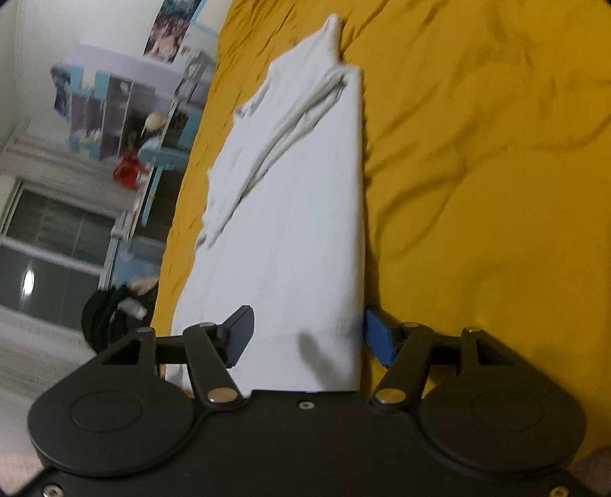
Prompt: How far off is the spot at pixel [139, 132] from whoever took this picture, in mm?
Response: 2076mm

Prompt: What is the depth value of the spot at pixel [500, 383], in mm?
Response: 52mm

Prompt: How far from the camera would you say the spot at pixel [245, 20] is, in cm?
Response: 105.4cm

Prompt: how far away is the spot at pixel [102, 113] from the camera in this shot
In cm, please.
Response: 174.2cm

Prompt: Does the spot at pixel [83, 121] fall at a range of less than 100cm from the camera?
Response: no

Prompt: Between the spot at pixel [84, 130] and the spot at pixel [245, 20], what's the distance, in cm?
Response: 193.5cm

